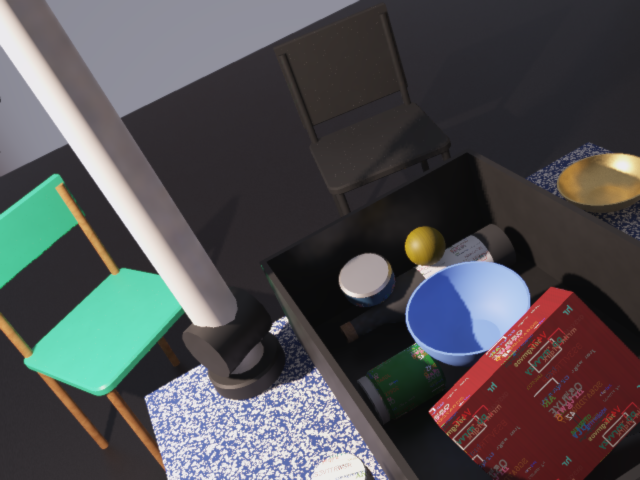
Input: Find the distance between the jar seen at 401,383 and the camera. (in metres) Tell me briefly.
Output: Around 0.885 meters.
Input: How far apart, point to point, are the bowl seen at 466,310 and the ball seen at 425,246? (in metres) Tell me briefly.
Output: 0.115 meters
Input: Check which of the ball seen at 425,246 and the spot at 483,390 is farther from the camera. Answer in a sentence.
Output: The farther one is the ball seen at 425,246.
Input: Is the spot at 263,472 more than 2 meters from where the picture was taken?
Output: No.
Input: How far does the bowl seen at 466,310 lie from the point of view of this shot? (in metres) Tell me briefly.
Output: Looks like 0.964 meters.
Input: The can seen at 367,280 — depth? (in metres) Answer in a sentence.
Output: I'd estimate 1.019 meters.
